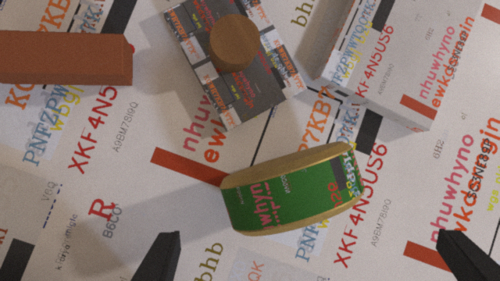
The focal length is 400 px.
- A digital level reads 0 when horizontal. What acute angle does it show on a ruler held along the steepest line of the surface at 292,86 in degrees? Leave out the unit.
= 0
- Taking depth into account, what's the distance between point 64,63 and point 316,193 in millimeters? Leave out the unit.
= 166
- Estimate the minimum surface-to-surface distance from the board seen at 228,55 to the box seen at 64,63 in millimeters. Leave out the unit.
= 31
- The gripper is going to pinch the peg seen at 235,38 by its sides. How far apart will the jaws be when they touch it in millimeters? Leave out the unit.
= 33
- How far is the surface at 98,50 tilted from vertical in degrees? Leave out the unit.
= 90
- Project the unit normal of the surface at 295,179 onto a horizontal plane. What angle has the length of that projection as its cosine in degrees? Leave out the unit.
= 84
